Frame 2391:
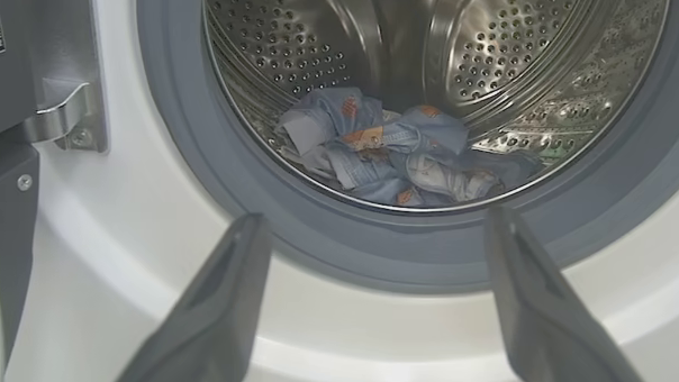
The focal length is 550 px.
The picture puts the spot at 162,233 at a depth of 36.0 centimetres.
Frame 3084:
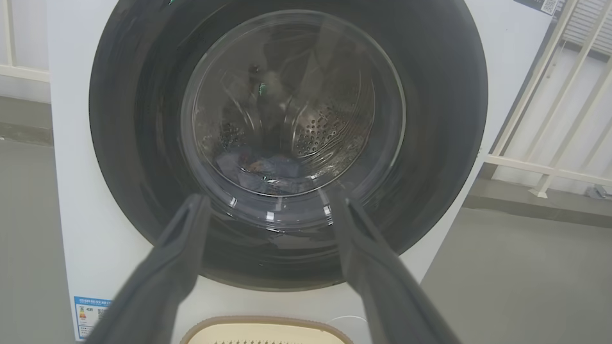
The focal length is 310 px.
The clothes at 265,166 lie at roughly 47.1 centimetres from the camera.
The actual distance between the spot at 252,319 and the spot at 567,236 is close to 158.6 centimetres.
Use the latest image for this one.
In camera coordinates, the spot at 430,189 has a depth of 45.4 centimetres.
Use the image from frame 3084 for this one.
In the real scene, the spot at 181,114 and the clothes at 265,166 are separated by 14.5 centimetres, point to point.
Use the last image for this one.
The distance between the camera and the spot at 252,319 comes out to 54.4 centimetres.
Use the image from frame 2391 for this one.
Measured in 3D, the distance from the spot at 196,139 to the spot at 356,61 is 33.6 centimetres.
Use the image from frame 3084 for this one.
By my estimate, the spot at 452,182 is 44.6 centimetres from the camera.
